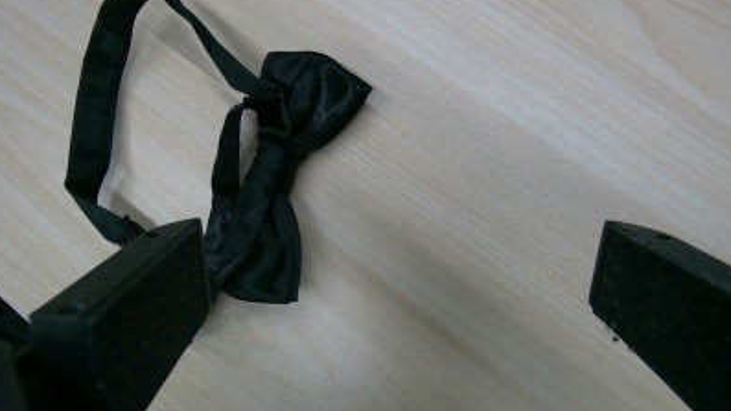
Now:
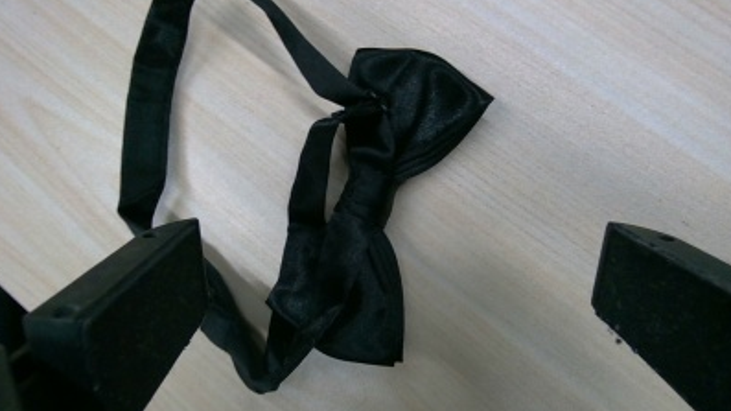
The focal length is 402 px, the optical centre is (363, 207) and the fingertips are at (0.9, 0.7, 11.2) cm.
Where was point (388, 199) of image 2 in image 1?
[290, 171]
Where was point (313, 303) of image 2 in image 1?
[226, 256]
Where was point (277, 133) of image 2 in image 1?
[205, 123]
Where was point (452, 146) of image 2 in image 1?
[341, 127]
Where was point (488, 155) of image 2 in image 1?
[375, 136]
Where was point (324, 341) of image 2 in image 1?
[234, 288]
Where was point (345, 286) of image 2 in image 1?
[248, 239]
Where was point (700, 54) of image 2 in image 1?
[534, 54]
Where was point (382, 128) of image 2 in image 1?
[282, 112]
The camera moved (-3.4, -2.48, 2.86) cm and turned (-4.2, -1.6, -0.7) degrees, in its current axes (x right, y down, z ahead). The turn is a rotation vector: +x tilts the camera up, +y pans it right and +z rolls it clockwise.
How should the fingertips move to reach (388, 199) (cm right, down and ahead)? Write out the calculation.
Match in image 1: (290, 171)
Lens distortion: small
Without the rotation = (290, 171) rotated by (4.2, 1.6, 0.7) degrees = (302, 140)
Shift in x = 302 - 388 = -86 px
Pixels from centre = 302 - 363 = -61 px
Depth = (focal length · move right - pixels from centre · move ahead) / shift = (402 · (-3.4) - (-61) · 2.86) / (-86) = (-1366.8 - (-174.46)) / (-86) = -1192.34 / (-86) = 13.9 cm
Right of the camera = (x - centre x) · depth / focal length = (388 - 363) · 13.9 / 402 = 0.9 cm
Down from the camera = (y - centre y) · depth / focal length = (199 - 207) · 13.9 / 402 = -0.3 cm
From the fingertips = (right, down, depth) - fingertips = (0.9, -0.3, 13.9) - (0.9, 0.7, 11.2) = (0.0, -1.0, 2.7) cm
Between the fingers? no
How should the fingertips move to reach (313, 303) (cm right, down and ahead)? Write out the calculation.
Match in image 1: (226, 256)
Lens distortion: small
Without the rotation = (226, 256) rotated by (4.2, 1.6, 0.7) degrees = (239, 224)
Shift in y = 224 - 303 = -79 px
Pixels from centre = 224 - 207 = 17 px
Depth = (focal length · move down - pixels from centre · move ahead) / shift = (402 · (-2.48) - 17 · 2.86) / (-79) = (-996.96 - 48.62) / (-79) = -1045.58 / (-79) = 13.2 cm
Right of the camera = (x - centre x) · depth / focal length = (313 - 363) · 13.2 / 402 = -1.6 cm
Down from the camera = (y - centre y) · depth / focal length = (303 - 207) · 13.2 / 402 = 3.2 cm
From the fingertips = (right, down, depth) - fingertips = (-1.6, 3.2, 13.2) - (0.9, 0.7, 11.2) = (-2.5, 2.5, 2.0) cm
Between the fingers? no
